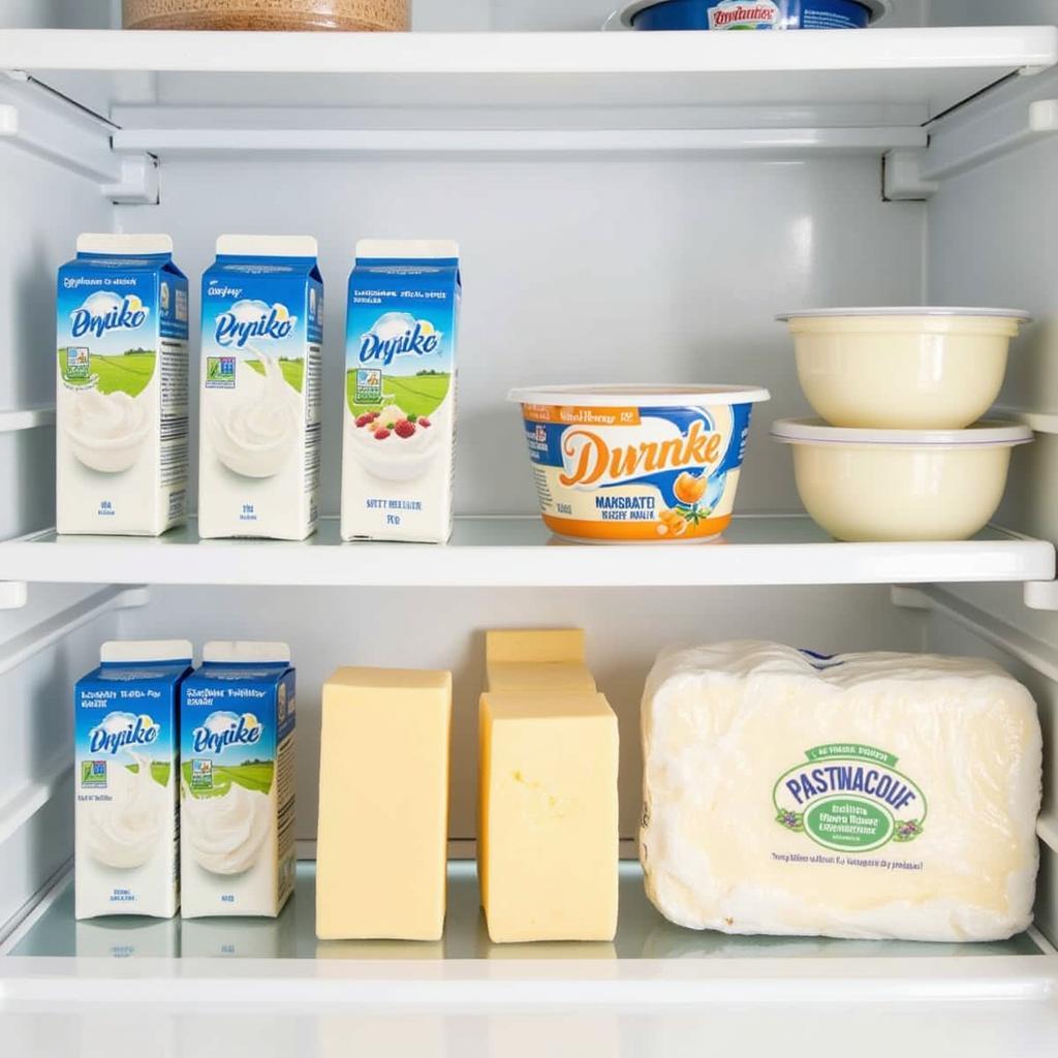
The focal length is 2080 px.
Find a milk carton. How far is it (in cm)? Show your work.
Position in the image: (401, 391)
Endpoints: (393, 538), (407, 243)
Size in pixels = √((407 - 393)² + (538 - 243)²) = 295 px
True size ≈ 19.3 cm
Depth = focal length · true size / size in pixels = 2080 · 19.3 / 295 = 136.1 cm
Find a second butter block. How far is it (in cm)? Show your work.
Position in the image: (384, 804)
Endpoints: (378, 937), (389, 668)
Size in pixels = √((389 - 378)² + (937 - 668)²) = 269 px
True size ≈ 17.6 cm
Depth = focal length · true size / size in pixels = 2080 · 17.6 / 269 = 136.1 cm
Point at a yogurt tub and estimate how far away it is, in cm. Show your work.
Position in the image: (636, 459)
Endpoints: (531, 459), (743, 455)
Size in pixels = √((743 - 531)² + (459 - 455)²) = 212 px
True size ≈ 13.8 cm
Depth = focal length · true size / size in pixels = 2080 · 13.8 / 212 = 135.4 cm
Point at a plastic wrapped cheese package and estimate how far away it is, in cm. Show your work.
Position in the image: (840, 795)
Endpoints: (647, 776), (1037, 813)
Size in pixels = √((1037 - 647)² + (813 - 776)²) = 392 px
True size ≈ 25.9 cm
Depth = focal length · true size / size in pixels = 2080 · 25.9 / 392 = 137.4 cm
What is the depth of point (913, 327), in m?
1.32
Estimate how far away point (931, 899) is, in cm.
137.1
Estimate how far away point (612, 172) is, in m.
1.56
